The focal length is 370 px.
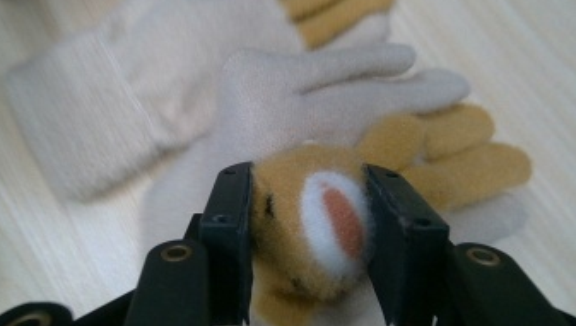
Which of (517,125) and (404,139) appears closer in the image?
(404,139)

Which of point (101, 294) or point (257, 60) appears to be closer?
point (257, 60)

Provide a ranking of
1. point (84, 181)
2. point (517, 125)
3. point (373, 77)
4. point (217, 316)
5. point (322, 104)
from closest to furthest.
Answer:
point (217, 316), point (322, 104), point (373, 77), point (84, 181), point (517, 125)

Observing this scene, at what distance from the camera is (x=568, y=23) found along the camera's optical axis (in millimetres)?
216

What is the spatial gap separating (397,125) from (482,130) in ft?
0.136

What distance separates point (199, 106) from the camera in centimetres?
17.3

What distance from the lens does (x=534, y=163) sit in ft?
0.627

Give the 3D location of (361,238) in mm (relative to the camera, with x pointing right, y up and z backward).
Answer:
(15, -16, -79)

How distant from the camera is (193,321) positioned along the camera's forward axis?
0.163 feet

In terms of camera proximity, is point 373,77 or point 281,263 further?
point 373,77

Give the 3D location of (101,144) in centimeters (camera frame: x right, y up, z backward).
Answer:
(-8.5, 0.9, -16.4)

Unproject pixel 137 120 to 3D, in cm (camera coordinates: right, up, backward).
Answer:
(-7.0, 2.0, -16.8)

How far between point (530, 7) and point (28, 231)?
29.1cm

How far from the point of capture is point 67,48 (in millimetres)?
172

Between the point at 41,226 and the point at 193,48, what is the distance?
11.0 centimetres

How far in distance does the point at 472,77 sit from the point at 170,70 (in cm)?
15.6

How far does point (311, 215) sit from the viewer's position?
0.076 m

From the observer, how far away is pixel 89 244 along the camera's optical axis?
167 millimetres

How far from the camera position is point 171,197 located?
0.168 meters

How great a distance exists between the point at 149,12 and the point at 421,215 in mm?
167

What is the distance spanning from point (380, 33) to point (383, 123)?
0.105 m

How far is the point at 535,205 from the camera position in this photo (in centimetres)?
18.5

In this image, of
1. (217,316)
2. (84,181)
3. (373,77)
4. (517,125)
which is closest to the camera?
(217,316)
